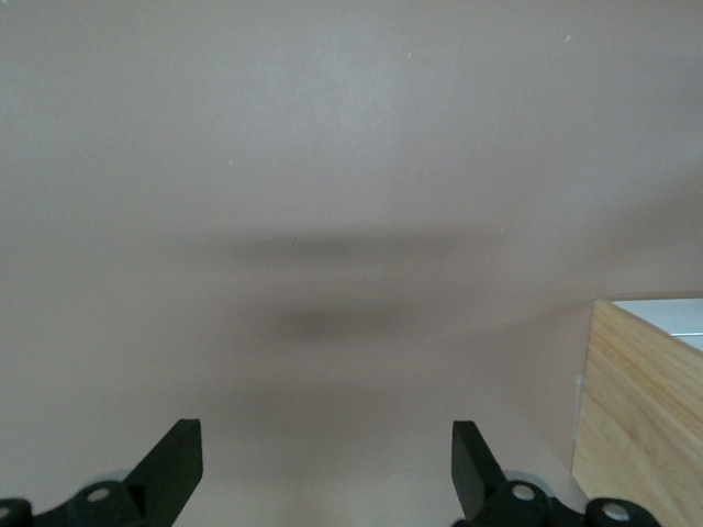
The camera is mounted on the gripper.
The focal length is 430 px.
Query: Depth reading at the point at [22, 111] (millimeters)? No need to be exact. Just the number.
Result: 442
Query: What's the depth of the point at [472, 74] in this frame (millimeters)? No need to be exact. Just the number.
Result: 443
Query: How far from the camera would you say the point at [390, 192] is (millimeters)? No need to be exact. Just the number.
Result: 474
